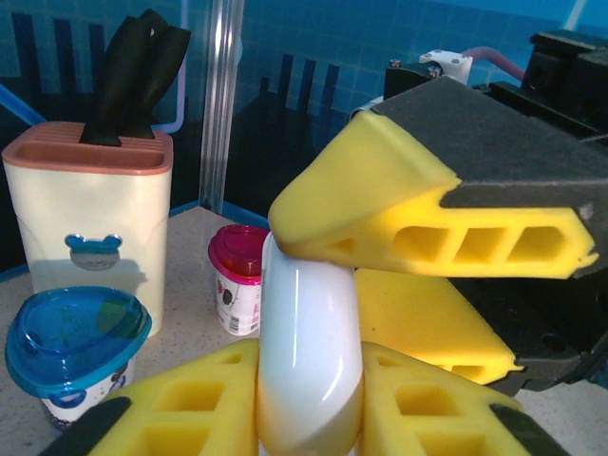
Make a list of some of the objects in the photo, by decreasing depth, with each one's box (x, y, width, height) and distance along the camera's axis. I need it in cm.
1. cup with pink lid: [208, 224, 61, 112], 40.4 cm
2. cup with blue lid: [5, 287, 147, 143], 25.0 cm

